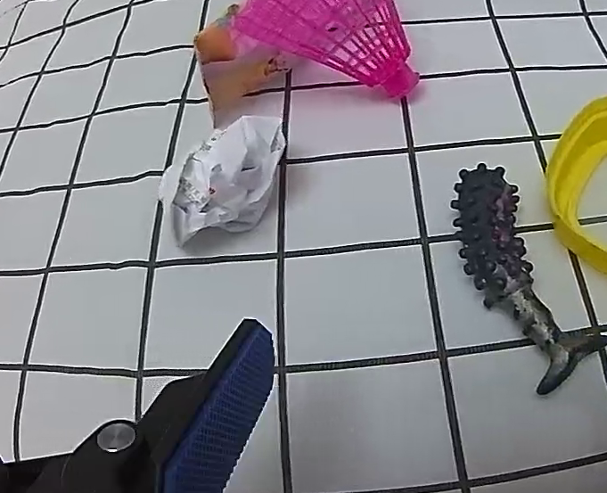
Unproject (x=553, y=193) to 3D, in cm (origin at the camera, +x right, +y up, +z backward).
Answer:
(7.9, 1.6, -16.0)

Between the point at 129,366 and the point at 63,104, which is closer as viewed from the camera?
the point at 129,366

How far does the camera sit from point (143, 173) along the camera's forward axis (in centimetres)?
21.0

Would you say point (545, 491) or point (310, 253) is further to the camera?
point (310, 253)

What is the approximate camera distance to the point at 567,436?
0.132 meters

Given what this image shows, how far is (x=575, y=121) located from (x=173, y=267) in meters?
0.148

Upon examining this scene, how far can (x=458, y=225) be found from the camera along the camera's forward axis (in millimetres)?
163

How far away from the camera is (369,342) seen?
15.9 cm

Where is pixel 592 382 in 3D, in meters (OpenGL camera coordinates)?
(0.080, -0.041, -0.137)

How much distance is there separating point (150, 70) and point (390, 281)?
15.6 cm

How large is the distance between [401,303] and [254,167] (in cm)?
6.4

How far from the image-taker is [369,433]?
145mm

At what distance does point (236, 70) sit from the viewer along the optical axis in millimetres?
200

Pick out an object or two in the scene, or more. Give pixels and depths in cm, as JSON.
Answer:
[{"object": "pink shuttlecock", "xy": [337, 7], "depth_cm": 17.4}, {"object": "orange-pink wrapper", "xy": [238, 67], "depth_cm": 20.0}, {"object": "dark spiky toy fish", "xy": [508, 270], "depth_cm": 14.7}, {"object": "crumpled white paper", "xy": [225, 176], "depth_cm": 17.1}]

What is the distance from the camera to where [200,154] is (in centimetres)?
17.8

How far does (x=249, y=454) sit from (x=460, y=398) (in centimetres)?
6.2

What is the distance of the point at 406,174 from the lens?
0.188 m

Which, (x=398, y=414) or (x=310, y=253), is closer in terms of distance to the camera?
(x=398, y=414)
